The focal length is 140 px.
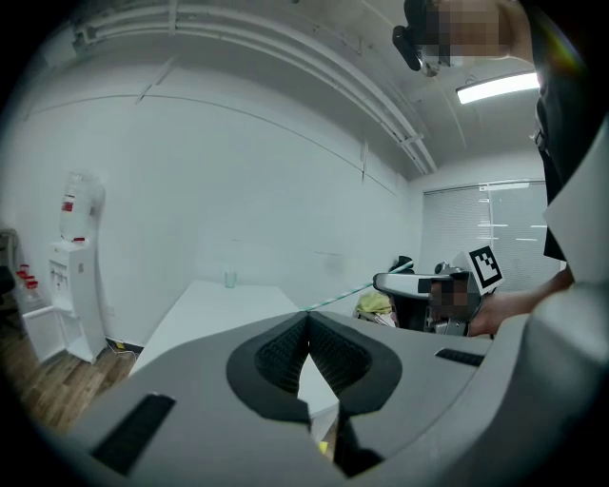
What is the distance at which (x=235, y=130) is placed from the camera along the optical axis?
88.2 cm

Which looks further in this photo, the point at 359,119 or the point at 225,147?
the point at 359,119

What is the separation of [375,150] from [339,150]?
2.654ft

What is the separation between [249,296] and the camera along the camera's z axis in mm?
768

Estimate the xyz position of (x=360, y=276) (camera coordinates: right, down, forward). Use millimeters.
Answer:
(652, 396, 1614)

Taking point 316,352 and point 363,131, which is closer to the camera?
point 316,352

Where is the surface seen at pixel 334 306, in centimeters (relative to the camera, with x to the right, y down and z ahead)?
(31.8, 69.0, 145.8)

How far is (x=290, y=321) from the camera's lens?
3.62 inches

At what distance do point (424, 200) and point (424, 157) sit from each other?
2.385 ft

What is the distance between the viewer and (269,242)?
3.539 feet

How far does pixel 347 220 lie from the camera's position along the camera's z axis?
4.822 ft

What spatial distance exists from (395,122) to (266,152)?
1685 millimetres

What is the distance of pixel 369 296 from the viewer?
1628mm

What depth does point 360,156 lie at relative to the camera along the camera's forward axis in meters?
1.58

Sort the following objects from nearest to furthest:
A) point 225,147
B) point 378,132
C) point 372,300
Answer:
point 225,147 → point 372,300 → point 378,132

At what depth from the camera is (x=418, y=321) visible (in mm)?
173

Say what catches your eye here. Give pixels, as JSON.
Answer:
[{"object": "straw", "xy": [333, 300]}]

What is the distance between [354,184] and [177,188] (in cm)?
163.1
